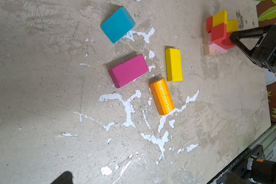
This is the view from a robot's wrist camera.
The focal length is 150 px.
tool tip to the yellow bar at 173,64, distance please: 22.7 cm
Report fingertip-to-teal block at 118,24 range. 20.1 cm
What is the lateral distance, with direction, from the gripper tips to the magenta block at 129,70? left 2.7 cm
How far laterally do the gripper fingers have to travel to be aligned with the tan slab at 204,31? right 14.1 cm
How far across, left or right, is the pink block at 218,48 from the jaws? right 17.2 cm
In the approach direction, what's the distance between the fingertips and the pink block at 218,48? 31.2 cm
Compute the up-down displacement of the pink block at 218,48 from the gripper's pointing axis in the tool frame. up 1.7 cm
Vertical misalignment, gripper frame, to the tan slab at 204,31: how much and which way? up 5.0 cm
